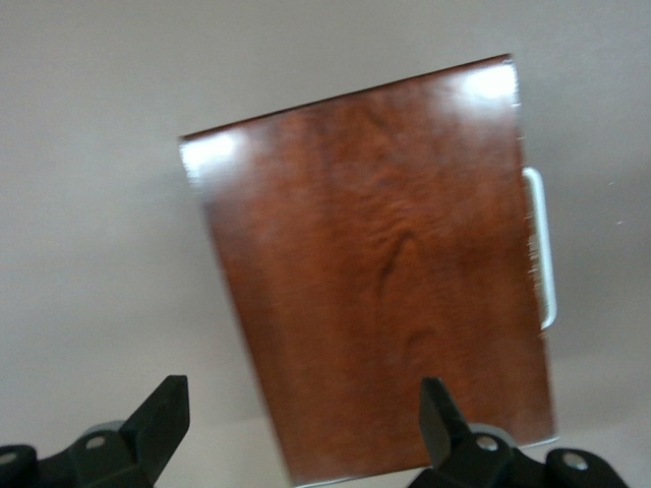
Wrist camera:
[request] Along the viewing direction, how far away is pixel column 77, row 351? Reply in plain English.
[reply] The z-distance from the camera to pixel column 77, row 351 is 59.4 cm.
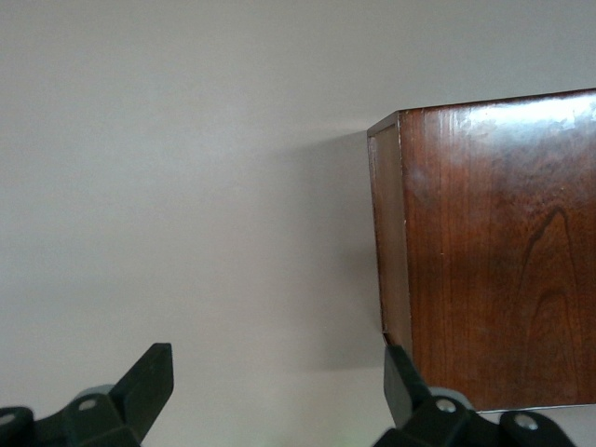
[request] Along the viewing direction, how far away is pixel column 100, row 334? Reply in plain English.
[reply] The z-distance from the camera to pixel column 100, row 334 is 64.2 cm.
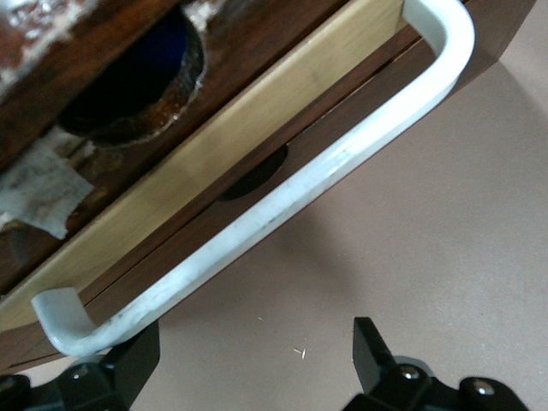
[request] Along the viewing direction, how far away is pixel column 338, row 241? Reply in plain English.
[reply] The z-distance from the camera to pixel column 338, row 241 is 24.3 cm.
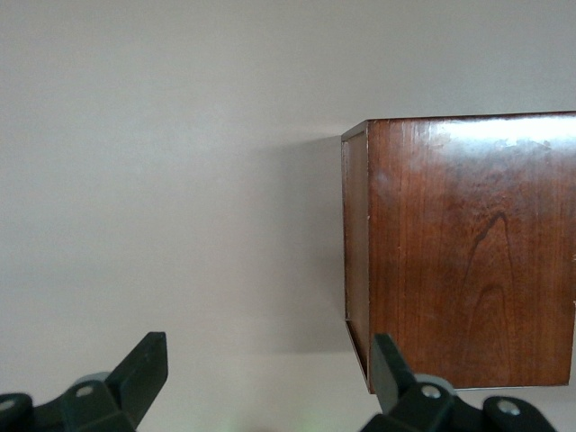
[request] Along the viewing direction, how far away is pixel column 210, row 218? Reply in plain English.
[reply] The z-distance from the camera to pixel column 210, row 218 is 63.0 cm.
